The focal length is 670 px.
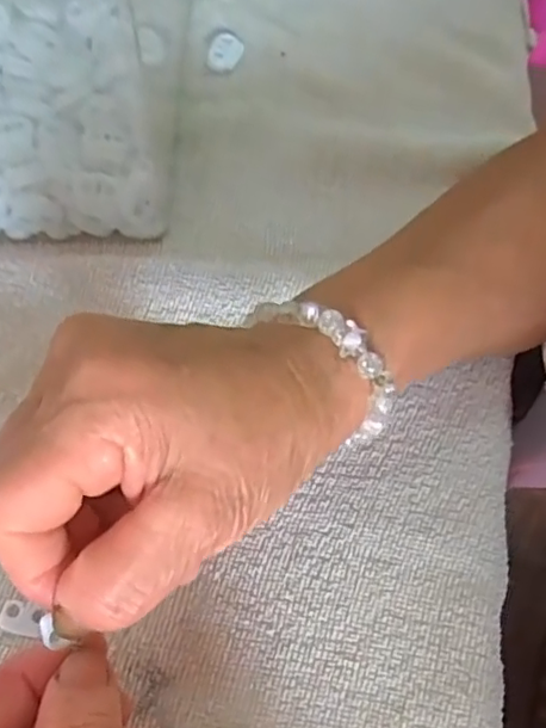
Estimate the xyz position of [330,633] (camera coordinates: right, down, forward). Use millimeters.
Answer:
(22, 101, 235)

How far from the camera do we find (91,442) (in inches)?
6.30

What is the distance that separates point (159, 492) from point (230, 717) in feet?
0.35

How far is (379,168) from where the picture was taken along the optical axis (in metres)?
0.35

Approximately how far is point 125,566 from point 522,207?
0.19 metres

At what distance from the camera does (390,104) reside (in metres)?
0.37

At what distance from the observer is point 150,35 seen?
388 mm

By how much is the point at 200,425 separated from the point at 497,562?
0.15 m

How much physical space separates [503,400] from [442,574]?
83mm

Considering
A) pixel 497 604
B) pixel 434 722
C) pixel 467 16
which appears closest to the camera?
pixel 434 722

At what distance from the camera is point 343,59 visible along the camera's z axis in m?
0.39

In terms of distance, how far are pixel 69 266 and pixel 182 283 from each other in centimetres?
5.1

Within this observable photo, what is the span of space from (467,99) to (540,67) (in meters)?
0.70

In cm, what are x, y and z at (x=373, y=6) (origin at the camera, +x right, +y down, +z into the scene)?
(5.5, -18.8, 40.9)

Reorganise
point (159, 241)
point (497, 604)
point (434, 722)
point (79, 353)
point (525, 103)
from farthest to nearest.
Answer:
1. point (525, 103)
2. point (159, 241)
3. point (497, 604)
4. point (434, 722)
5. point (79, 353)

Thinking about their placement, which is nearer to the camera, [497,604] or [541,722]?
[497,604]

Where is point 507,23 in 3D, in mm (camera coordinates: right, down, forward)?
(127, -178, 404)

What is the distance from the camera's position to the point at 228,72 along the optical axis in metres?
0.39

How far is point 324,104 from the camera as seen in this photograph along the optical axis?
374 millimetres

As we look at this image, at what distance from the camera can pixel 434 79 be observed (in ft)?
1.26

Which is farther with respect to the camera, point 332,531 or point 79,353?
point 332,531

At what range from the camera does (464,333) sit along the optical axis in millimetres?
243

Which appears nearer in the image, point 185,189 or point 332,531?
point 332,531
